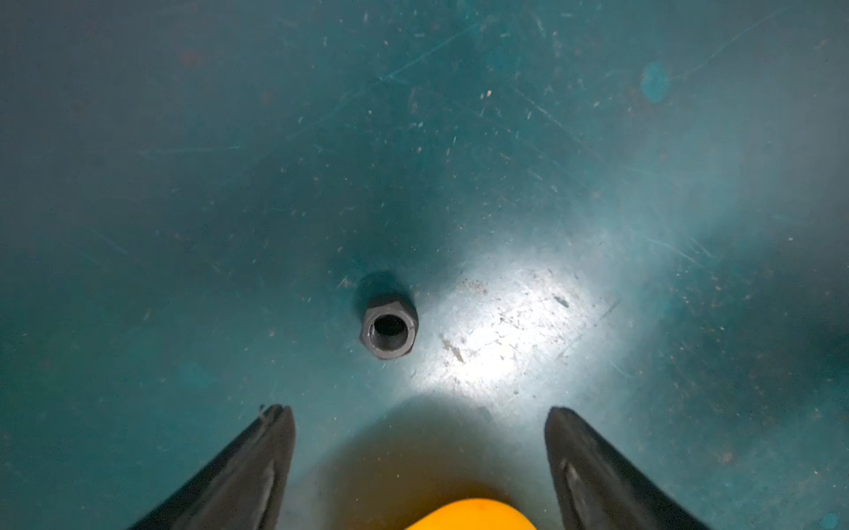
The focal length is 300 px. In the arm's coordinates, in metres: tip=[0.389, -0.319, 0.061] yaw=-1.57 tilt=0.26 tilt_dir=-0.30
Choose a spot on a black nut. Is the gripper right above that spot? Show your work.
Black nut: pixel (390, 321)
Where the gripper would land: (412, 347)
Error right in the image ≈ -0.010 m
Error up in the image ≈ 0.014 m
Image right, in the arm's axes = (cos(yaw), sin(yaw)) = (cos(-1.57), sin(-1.57)) = (0.001, -1.000)
Image up, in the arm's axes = (-sin(yaw), cos(yaw)) = (1.000, 0.001)
Move = error right × image right + error up × image up = -0.010 × (0.001, -1.000) + 0.014 × (1.000, 0.001) = (0.014, 0.010) m
Target = tip + move = (0.389, -0.319) + (0.014, 0.010) = (0.403, -0.309) m
Distance to move = √(0.014² + 0.010²) = 0.017 m
Lined up (within 0.02 m)? 0.017 < 0.02, so yes
